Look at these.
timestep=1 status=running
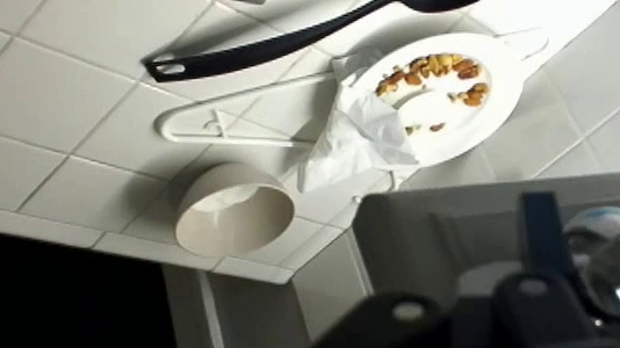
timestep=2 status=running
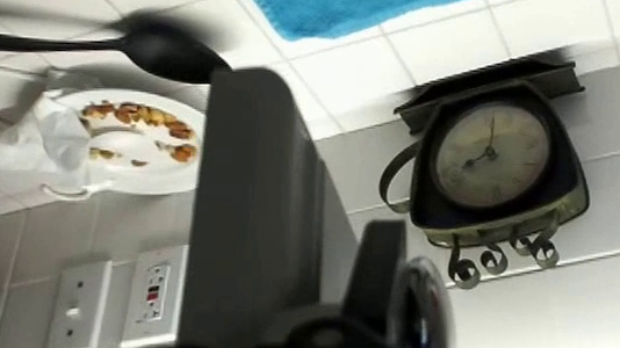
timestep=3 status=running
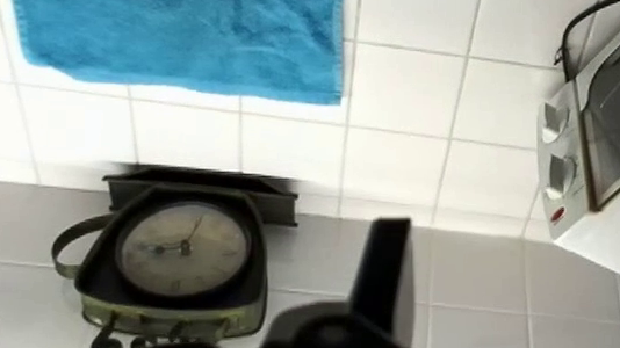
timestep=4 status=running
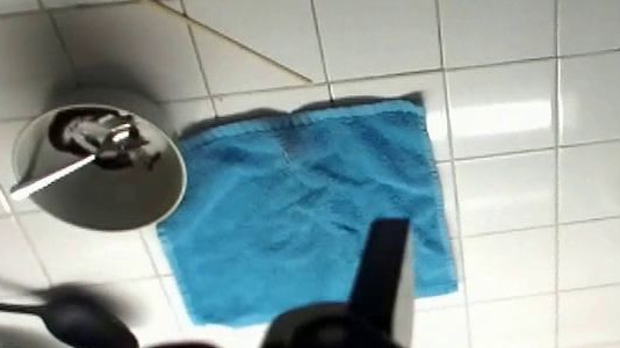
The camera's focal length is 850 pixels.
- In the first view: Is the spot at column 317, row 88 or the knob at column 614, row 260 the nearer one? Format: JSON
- {"value": "knob at column 614, row 260"}
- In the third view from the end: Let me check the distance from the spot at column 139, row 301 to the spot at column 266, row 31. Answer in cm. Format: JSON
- {"value_cm": 34.4}
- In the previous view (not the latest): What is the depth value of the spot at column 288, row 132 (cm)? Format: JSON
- {"value_cm": 93.1}
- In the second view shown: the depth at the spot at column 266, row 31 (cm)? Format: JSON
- {"value_cm": 87.2}
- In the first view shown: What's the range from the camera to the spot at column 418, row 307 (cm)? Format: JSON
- {"value_cm": 12.1}
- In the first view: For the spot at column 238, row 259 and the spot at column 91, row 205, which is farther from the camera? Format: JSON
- {"value": "spot at column 238, row 259"}
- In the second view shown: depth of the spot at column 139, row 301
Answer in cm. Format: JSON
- {"value_cm": 100.8}
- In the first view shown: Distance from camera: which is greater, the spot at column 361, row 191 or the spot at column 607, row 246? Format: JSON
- {"value": "spot at column 361, row 191"}
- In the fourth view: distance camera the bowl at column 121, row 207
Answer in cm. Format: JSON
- {"value_cm": 86.3}
